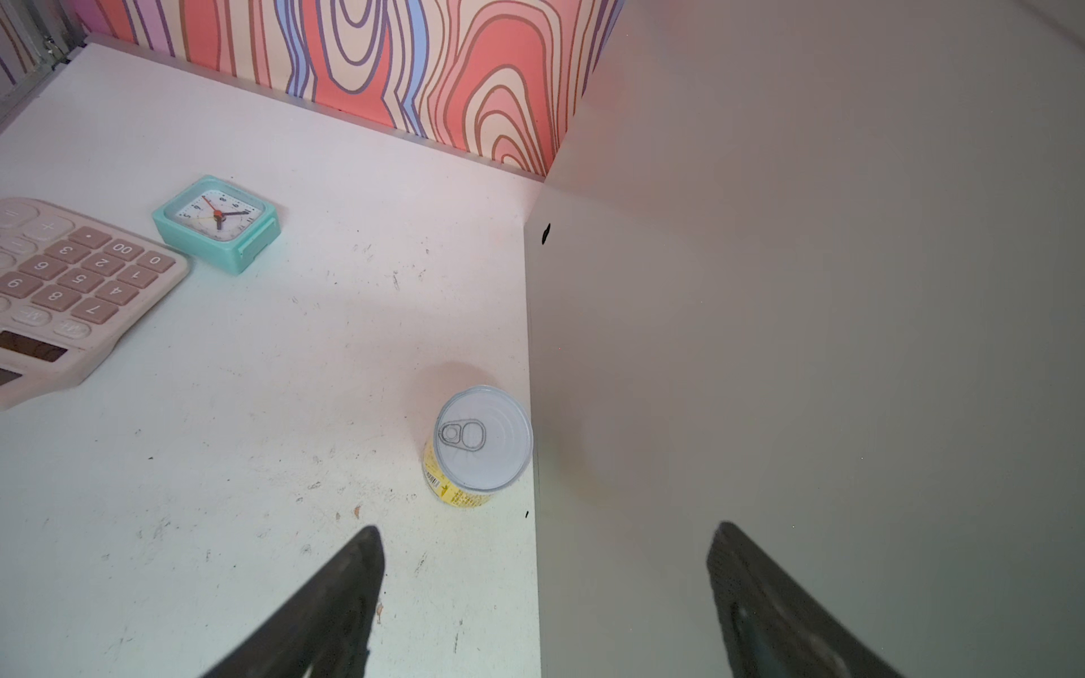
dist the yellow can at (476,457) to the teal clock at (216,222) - 28.1 centimetres
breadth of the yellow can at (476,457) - 7.0 centimetres
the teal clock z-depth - 31.1 centimetres
